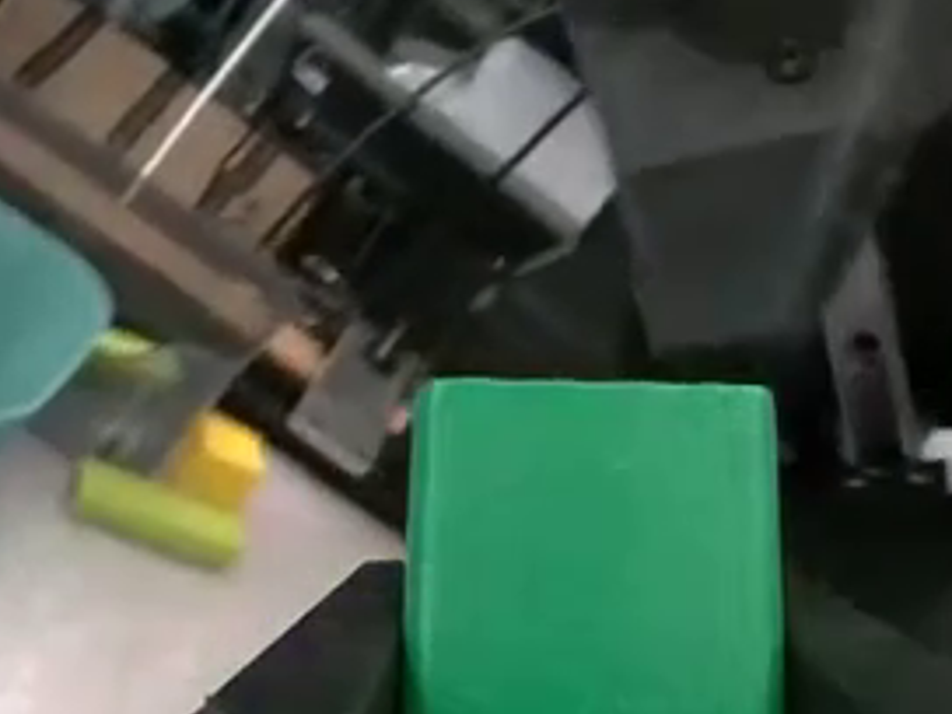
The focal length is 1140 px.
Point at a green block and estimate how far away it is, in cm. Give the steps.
Position in the image: (600, 565)
Endpoints: (408, 567), (783, 575)
Apparent size = √((783 − 408)² + (575 − 567)²) = 375 px
Physical size ≈ 2.7 cm
Depth = focal length × physical size ÷ apparent size = 1140 × 2.7 ÷ 375 = 8.2 cm
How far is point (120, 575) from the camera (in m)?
0.44
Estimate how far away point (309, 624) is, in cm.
8.6
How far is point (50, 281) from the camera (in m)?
0.43
